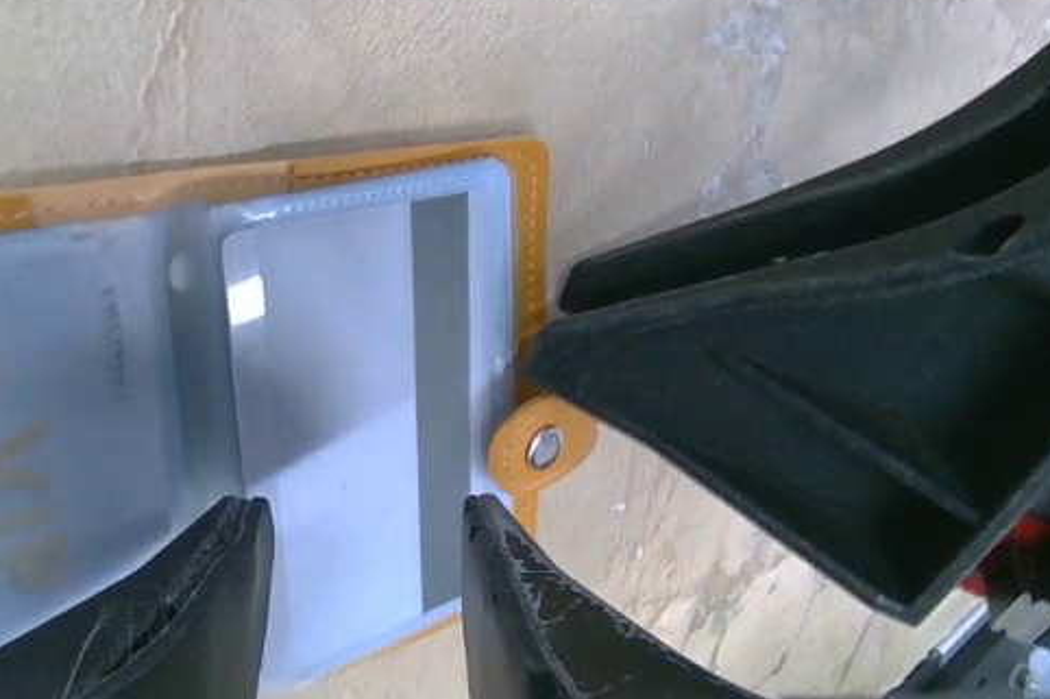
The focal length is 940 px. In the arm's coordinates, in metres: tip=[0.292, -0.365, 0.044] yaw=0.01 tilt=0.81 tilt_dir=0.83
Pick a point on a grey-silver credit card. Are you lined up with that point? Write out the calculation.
Grey-silver credit card: at (336, 375)
Going straight down, the gripper lands at: (299, 476)
Error right in the image ≈ 0.007 m
Error up in the image ≈ 0.018 m
Image right, in the arm's axes = (cos(yaw), sin(yaw)) = (cos(0.01), sin(0.01)) = (1.000, 0.010)
Image up, in the arm's axes = (-sin(yaw), cos(yaw)) = (-0.010, 1.000)
Move = error right × image right + error up × image up = 0.007 × (1.000, 0.010) + 0.018 × (-0.010, 1.000) = (0.007, 0.018) m
Target = tip + move = (0.292, -0.365) + (0.007, 0.018) = (0.299, -0.347) m
Length of the move = √(0.007² + 0.018²) = 0.019 m
Lined up (within 0.02 m)? 0.019 < 0.02, so yes
